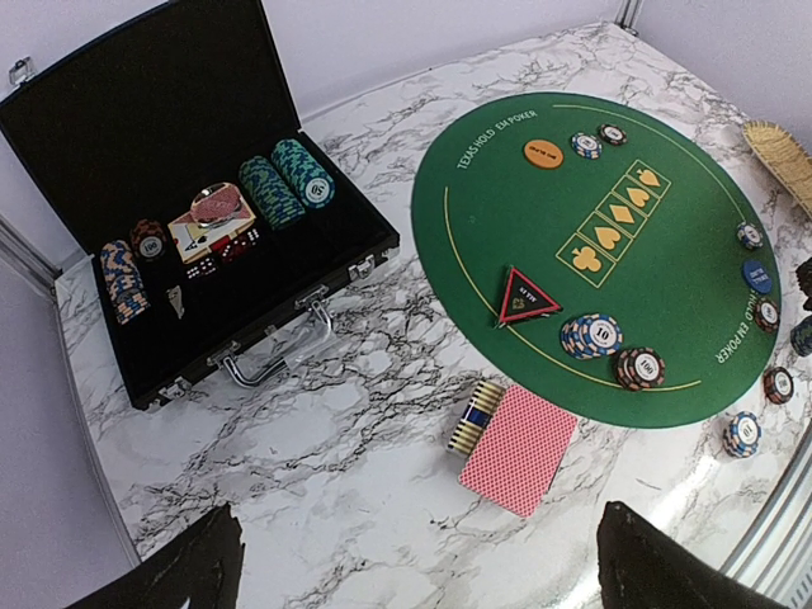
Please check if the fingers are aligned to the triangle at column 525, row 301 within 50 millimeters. no
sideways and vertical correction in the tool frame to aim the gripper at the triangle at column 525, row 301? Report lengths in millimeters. 102 right, 65 down
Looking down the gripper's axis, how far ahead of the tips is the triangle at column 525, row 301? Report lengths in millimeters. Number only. 296
